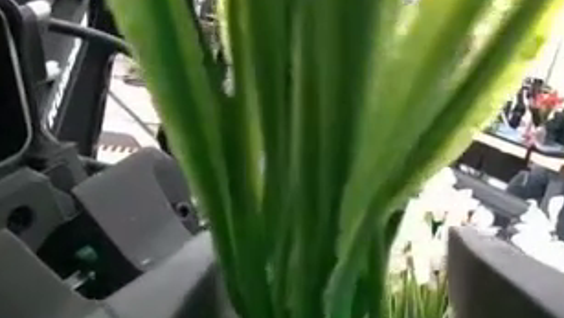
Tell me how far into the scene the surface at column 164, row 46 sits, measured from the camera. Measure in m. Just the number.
0.081

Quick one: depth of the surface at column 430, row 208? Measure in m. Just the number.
0.309

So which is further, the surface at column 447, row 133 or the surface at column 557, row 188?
surface at column 557, row 188

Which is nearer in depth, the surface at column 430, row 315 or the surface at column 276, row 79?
surface at column 276, row 79

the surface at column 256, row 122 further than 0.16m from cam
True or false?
false

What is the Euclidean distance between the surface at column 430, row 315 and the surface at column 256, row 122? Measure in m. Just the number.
0.285

